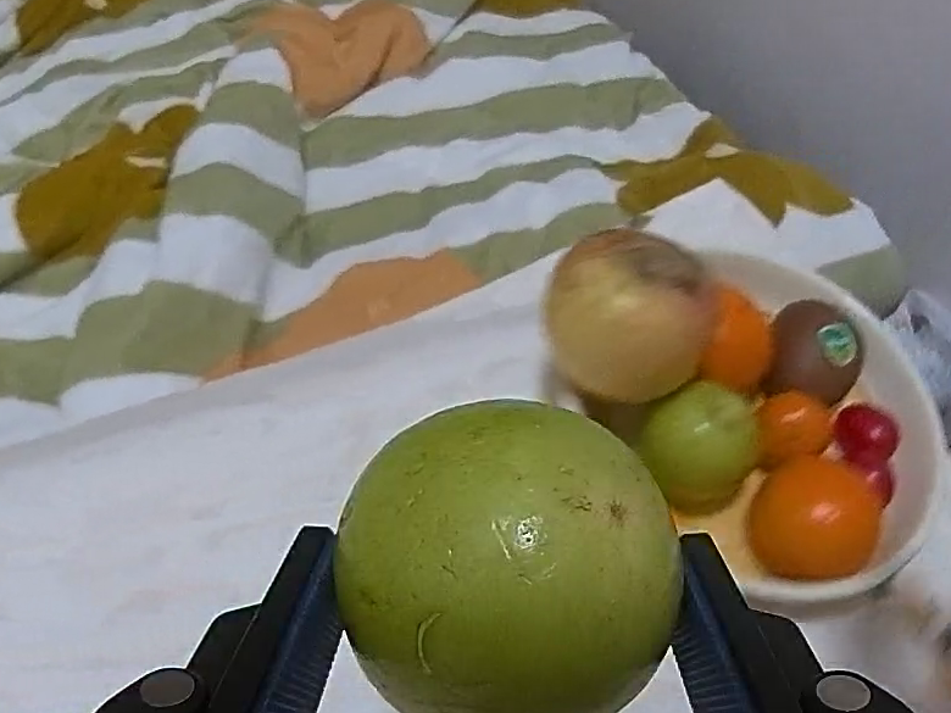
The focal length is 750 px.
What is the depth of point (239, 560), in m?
0.278
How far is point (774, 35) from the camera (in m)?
0.911
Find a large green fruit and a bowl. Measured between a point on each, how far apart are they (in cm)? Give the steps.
Large green fruit: pixel (510, 563), depth ≈ 8.8 cm
Bowl: pixel (889, 382), depth ≈ 36.8 cm
Difference across the image ≈ 20.5 cm
Depth difference = 36.8 − 8.8 = 28.0 cm
Straight-line distance = √(difference across the image² + depth difference²) = √(20.5² + 28.0²) = 34.7 cm
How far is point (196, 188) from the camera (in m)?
0.571
